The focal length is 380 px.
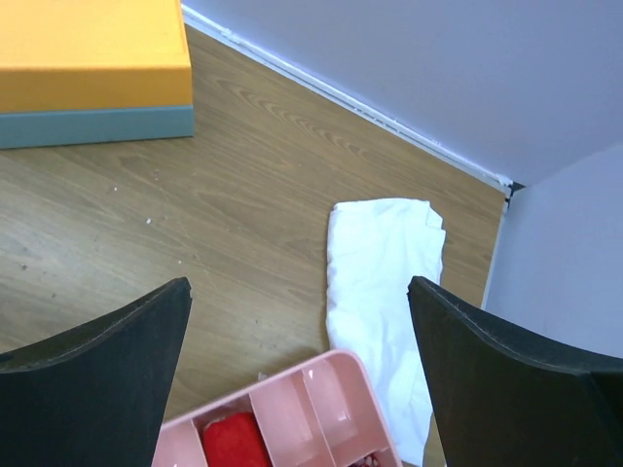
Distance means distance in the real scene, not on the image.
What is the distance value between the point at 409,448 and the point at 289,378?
0.179m

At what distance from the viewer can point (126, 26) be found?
0.381 metres

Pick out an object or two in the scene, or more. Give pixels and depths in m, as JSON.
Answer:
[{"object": "pink divided tray", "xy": [321, 410], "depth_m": 0.467}, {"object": "yellow-topped box", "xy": [92, 44], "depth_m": 0.366}, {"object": "folded white cloth", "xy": [380, 282], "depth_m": 0.506}]

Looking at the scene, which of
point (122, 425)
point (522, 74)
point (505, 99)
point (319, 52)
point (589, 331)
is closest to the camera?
point (122, 425)

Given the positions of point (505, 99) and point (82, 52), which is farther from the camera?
point (505, 99)

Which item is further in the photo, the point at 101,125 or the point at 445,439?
the point at 101,125

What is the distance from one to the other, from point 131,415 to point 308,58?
58.3 centimetres

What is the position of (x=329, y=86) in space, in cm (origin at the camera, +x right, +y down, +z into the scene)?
(2.4, -23.8, 60.8)

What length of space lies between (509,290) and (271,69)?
19.86 inches

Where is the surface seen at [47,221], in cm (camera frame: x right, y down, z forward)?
(-31.6, -1.7, 44.7)

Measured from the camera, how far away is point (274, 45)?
58.5 centimetres

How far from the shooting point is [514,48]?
45.6 centimetres

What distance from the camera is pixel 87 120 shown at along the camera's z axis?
17.02 inches

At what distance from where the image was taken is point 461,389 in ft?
0.319

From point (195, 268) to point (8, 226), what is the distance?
0.702 feet

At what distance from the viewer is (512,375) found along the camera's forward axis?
72 millimetres

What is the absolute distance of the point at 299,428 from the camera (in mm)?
456

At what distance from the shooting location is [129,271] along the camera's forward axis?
1.500 feet
